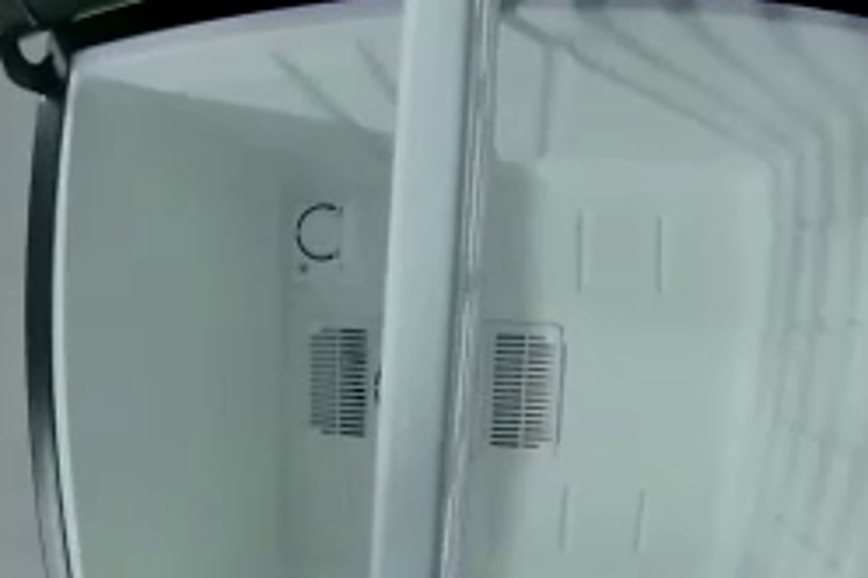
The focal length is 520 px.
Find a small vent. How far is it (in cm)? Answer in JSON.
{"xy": [509, 387], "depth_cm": 38.0}
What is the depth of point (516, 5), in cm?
17.8
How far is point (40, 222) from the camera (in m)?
0.217
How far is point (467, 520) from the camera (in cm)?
39.0
